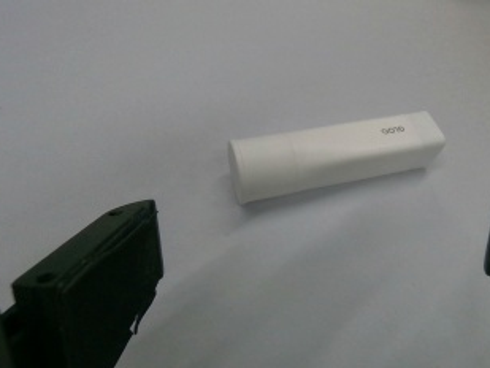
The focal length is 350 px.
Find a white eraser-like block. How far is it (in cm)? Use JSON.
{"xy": [287, 162], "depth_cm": 13.0}
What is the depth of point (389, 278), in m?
0.132
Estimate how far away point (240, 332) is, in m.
0.117
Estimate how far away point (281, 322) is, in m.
0.120
